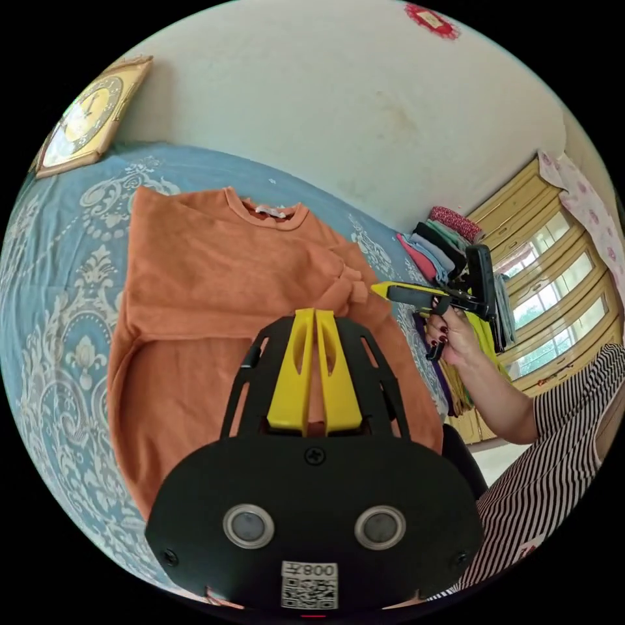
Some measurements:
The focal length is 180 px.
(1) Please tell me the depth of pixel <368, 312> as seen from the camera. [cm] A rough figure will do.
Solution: Somewhere near 51 centimeters.
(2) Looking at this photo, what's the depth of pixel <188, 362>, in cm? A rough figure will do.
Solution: I'd say 24 centimeters.
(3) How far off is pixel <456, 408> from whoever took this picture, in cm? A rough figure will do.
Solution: Maybe 60 centimeters.
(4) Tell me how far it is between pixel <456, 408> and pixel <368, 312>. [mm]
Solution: Straight line: 630 millimeters.
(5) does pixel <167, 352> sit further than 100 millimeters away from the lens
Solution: yes
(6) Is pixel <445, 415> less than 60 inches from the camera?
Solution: yes
